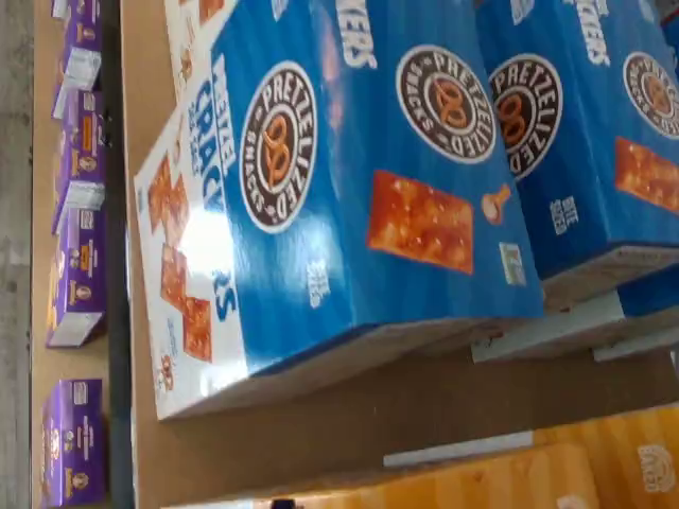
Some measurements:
Input: Camera-to-surface at <615, 239> range?
Output: 238 mm.
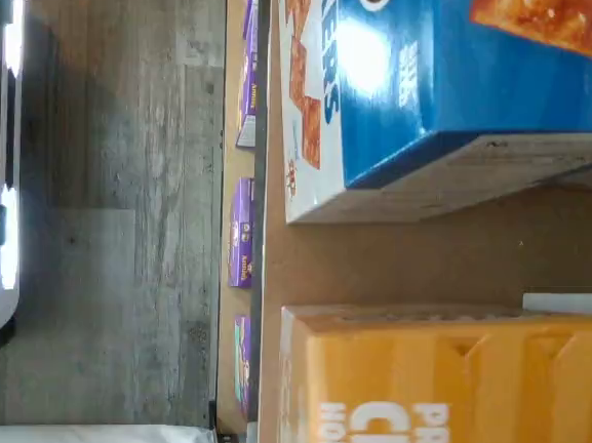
Input: Camera-to-surface at <82, 162> range?
Output: 1017 mm.
